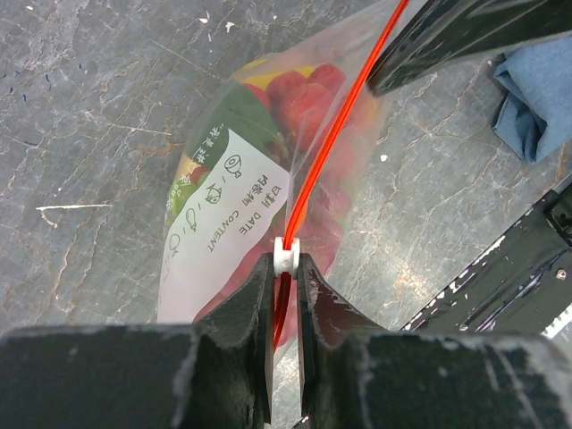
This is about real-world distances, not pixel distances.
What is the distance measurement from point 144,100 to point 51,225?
5.83 inches

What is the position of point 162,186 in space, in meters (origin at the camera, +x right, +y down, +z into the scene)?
(-0.125, -0.027, 0.338)

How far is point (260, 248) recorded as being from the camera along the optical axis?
0.533 ft

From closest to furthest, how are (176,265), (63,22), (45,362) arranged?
(45,362) → (176,265) → (63,22)

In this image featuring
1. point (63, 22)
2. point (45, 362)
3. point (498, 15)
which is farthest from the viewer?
point (63, 22)

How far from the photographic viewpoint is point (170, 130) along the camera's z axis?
33.7cm

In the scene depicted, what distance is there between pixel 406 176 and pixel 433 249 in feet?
0.274

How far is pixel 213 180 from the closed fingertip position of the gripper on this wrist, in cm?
6.4

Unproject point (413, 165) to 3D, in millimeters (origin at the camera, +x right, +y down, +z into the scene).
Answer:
(128, -50, 364)

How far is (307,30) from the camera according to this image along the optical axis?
349 mm

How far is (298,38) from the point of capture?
1.140 feet

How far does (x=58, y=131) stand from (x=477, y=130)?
0.422 m

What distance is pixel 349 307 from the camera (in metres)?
0.089

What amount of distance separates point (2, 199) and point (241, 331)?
0.363 meters

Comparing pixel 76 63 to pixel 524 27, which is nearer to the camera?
pixel 524 27

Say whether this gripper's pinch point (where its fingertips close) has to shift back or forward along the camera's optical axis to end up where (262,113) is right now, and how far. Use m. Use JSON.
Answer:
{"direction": "forward", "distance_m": 0.048}

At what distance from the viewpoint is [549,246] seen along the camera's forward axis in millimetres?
380

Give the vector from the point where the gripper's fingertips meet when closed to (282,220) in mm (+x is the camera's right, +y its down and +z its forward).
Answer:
(-2, -16, 14)

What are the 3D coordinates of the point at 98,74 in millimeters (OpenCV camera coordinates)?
(-183, -133, 329)

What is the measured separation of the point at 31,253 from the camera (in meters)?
0.327

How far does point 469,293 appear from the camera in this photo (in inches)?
14.72

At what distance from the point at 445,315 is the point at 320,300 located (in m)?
0.331

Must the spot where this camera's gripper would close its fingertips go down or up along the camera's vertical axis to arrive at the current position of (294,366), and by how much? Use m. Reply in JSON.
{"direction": "down", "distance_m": 0.138}

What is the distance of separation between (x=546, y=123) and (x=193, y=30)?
34.8 centimetres

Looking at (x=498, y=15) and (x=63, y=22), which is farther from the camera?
(x=63, y=22)

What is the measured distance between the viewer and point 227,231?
17.0 centimetres

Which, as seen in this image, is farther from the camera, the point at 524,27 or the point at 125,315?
the point at 125,315
